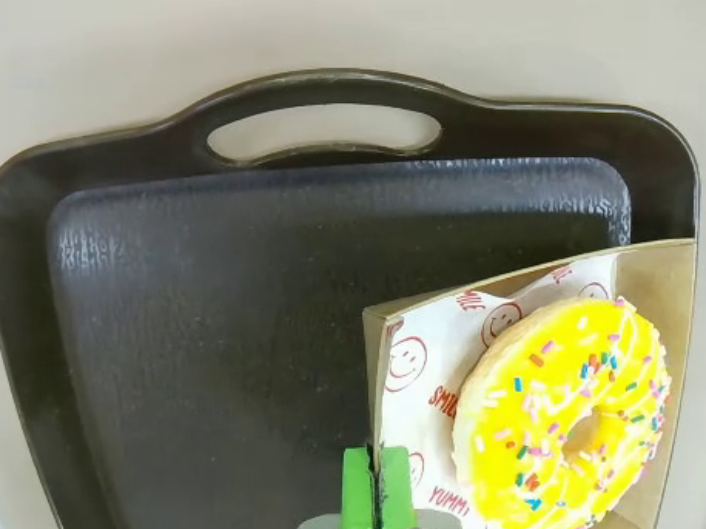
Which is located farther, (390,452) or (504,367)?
(504,367)

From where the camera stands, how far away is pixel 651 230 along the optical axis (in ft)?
0.692

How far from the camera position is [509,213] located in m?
0.220

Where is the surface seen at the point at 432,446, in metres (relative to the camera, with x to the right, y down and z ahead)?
(0.025, 0.057, 0.167)

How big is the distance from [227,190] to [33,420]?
0.139m

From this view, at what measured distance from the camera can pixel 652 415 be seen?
18.4cm

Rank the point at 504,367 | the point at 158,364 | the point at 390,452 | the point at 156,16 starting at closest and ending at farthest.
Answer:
1. the point at 390,452
2. the point at 504,367
3. the point at 156,16
4. the point at 158,364

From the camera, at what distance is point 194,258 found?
0.224 meters

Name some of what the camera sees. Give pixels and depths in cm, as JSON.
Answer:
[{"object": "yellow donut", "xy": [564, 417], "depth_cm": 16.9}, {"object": "cardboard box", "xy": [672, 387], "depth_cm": 19.5}]

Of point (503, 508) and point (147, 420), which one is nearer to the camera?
point (503, 508)

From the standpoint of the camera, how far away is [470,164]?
0.217 m

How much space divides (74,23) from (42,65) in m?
0.023

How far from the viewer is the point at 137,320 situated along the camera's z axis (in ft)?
0.752

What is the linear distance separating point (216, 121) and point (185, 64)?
38mm

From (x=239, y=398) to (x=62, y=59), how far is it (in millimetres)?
168

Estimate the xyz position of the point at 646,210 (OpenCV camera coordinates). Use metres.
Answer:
(0.122, -0.024, 0.211)

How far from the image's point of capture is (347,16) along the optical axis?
0.207m

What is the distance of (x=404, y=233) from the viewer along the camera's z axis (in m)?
0.222
